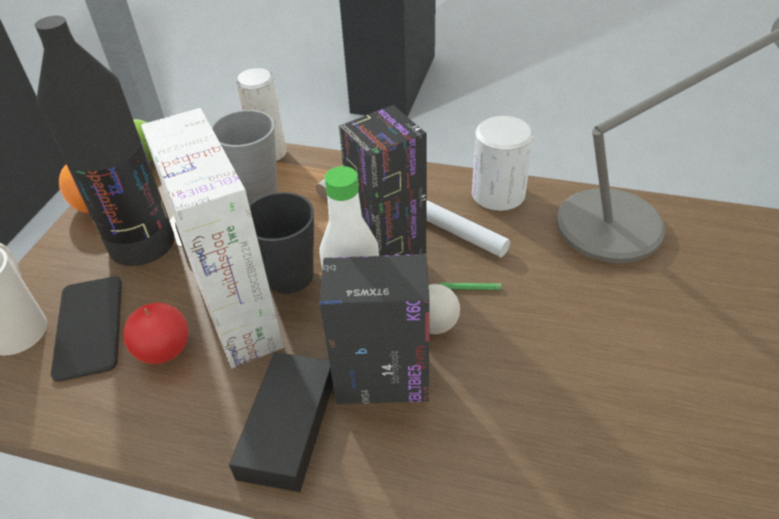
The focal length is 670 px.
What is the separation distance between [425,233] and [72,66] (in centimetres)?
42.5

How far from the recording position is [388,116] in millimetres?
732

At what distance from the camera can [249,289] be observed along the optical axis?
2.249 feet

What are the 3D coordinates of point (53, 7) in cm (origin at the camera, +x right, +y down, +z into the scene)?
(-169.3, -127.1, 338.3)

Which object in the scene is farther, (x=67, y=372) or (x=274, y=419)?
(x=67, y=372)

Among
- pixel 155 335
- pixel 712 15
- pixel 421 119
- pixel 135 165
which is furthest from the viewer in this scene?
pixel 712 15

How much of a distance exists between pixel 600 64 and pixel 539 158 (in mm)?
723

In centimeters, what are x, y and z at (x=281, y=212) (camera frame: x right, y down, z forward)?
(-13.2, -5.7, 82.0)

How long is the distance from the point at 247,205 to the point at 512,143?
0.378 metres

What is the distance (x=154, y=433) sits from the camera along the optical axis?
2.289 feet

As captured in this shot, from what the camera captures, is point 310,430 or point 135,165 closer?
point 310,430

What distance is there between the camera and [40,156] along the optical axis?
7.279 ft

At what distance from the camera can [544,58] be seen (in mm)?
2848

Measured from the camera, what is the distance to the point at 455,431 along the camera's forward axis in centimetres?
68.6

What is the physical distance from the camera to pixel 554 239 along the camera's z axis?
878mm

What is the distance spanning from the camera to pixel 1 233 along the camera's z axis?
2111mm

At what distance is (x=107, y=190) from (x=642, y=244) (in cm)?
65.1
